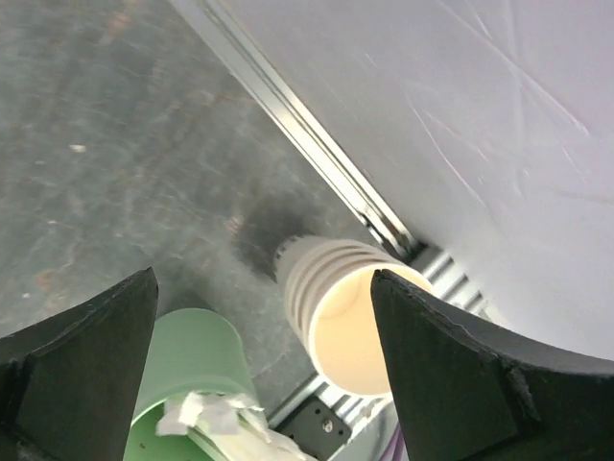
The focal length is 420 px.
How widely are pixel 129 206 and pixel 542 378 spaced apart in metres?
0.370

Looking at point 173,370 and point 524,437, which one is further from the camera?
point 173,370

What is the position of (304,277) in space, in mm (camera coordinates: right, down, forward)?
(-2, 32, 290)

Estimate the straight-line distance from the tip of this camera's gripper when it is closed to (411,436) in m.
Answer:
0.068

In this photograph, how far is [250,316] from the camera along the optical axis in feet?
1.380

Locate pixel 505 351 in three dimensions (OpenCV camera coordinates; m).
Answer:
(0.036, 0.022, 0.079)

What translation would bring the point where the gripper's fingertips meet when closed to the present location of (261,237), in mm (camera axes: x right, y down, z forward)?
(-30, -10, 263)

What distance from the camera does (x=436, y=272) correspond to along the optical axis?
1.568ft

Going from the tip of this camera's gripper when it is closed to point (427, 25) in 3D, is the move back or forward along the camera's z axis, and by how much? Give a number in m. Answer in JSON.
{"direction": "forward", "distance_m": 0.062}

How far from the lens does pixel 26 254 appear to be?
0.351 meters

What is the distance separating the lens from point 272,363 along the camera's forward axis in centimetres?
43.6

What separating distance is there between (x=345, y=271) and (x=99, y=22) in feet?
0.984

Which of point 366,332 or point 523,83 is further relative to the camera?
point 366,332

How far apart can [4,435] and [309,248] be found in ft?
0.876

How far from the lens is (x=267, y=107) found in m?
0.394

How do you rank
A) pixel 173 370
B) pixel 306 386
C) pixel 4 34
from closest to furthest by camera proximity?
pixel 173 370, pixel 4 34, pixel 306 386

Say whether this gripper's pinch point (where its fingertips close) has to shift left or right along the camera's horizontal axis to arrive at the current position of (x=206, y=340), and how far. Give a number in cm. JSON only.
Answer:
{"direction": "left", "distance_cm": 6.4}

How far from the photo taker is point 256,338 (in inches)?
16.78

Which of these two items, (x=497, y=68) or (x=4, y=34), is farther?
(x=4, y=34)

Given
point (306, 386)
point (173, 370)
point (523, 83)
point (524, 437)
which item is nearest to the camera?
point (524, 437)

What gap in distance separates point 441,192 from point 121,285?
0.292 m

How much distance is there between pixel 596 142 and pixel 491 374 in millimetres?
162

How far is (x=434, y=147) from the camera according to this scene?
30.4 cm

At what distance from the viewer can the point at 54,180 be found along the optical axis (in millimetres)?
349

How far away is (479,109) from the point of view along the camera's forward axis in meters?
0.231

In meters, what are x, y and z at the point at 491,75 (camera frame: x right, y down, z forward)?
(0.087, -0.074, 0.206)
